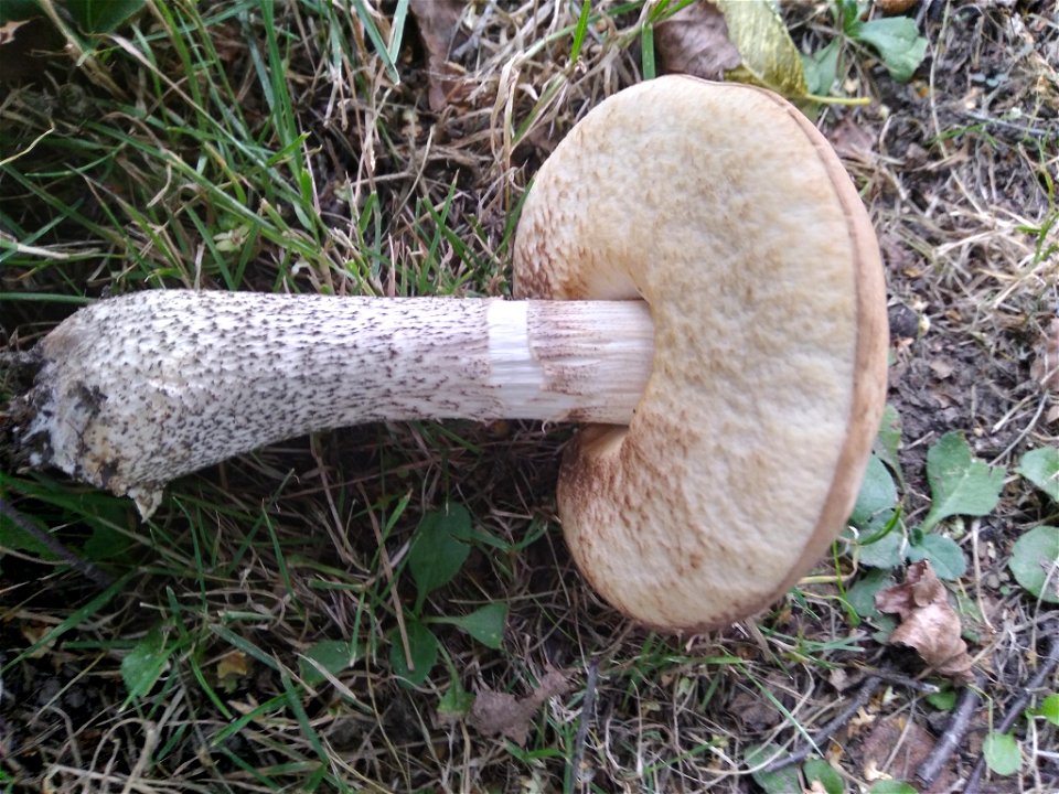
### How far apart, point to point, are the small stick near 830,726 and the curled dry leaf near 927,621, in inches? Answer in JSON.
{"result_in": 1.2}

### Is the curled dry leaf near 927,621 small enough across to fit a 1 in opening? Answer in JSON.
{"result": true}

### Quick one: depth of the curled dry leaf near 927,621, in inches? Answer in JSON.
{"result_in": 7.8}

